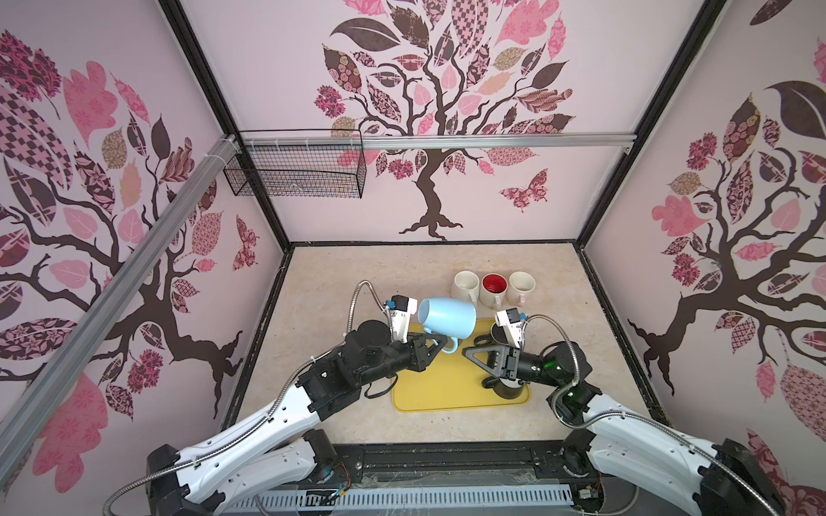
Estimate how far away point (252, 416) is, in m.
0.460
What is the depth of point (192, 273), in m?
0.768
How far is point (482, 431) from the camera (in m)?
0.807
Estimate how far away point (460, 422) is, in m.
0.821
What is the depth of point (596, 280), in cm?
118.1
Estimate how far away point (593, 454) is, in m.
0.623
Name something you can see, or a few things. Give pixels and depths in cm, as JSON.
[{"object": "pale pink mug", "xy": [522, 284], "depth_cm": 101.5}, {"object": "black wire basket", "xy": [273, 160], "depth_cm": 96.1}]
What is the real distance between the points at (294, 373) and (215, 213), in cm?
59.3
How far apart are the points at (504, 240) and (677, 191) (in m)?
0.568
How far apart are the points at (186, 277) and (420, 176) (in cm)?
73.2
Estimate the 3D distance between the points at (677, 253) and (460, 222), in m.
0.676
